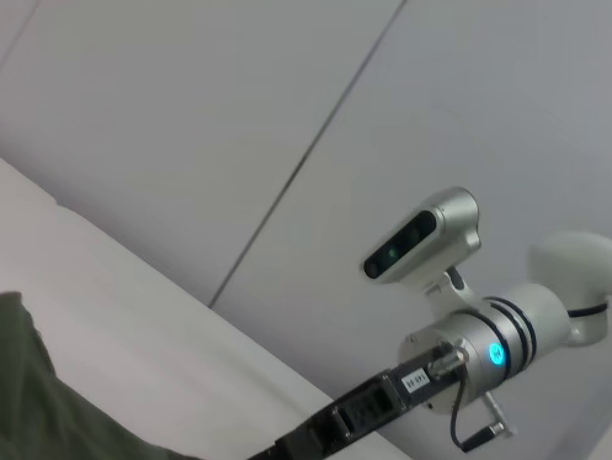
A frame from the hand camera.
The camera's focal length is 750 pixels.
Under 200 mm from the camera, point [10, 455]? no
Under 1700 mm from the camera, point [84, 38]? yes
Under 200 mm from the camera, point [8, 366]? no
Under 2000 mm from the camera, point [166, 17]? yes
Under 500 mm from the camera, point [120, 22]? no
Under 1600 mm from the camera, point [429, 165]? yes
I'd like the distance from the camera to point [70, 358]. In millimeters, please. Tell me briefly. From where the picture was taken, point [70, 358] is about 500 mm away.
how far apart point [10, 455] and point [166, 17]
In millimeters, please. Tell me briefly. The real-world distance between point [10, 455] and point [166, 17] is approximately 715 mm.
